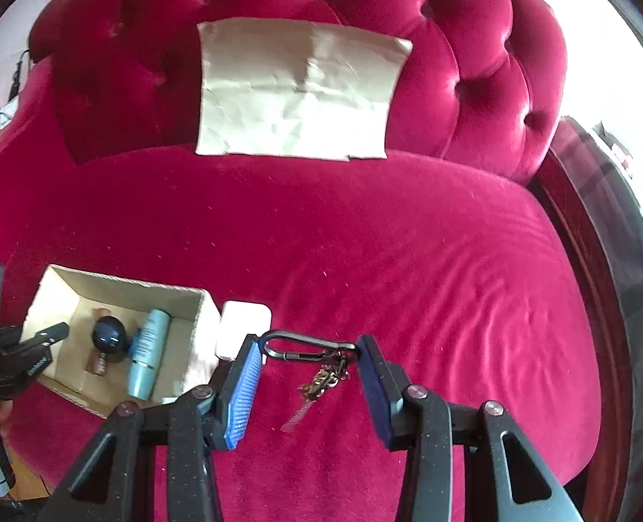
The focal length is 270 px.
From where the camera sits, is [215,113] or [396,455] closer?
[396,455]

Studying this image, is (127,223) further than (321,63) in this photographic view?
No

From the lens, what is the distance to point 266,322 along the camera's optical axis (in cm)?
23.1

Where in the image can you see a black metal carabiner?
(311, 345)

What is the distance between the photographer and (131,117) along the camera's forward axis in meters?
0.36

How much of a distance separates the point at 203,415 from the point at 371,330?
8.35 inches

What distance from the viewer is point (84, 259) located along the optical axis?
256 mm

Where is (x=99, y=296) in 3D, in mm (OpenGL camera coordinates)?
(-238, -36, -214)

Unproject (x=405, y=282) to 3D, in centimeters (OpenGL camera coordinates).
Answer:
(9.4, -2.4, -28.9)

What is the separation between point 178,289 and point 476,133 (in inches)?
21.43

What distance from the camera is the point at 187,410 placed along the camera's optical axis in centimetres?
5.9

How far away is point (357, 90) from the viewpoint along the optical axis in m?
0.37

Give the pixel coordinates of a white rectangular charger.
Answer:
[246,323]

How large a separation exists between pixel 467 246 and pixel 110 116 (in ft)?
2.19

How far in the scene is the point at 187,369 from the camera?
15.2cm

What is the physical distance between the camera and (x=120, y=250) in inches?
10.66

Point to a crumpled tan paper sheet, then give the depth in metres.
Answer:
(298, 101), 0.376 metres

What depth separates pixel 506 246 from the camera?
342 millimetres

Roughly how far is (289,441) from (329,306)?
0.450 ft

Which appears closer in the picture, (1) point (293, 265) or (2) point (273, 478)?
(2) point (273, 478)
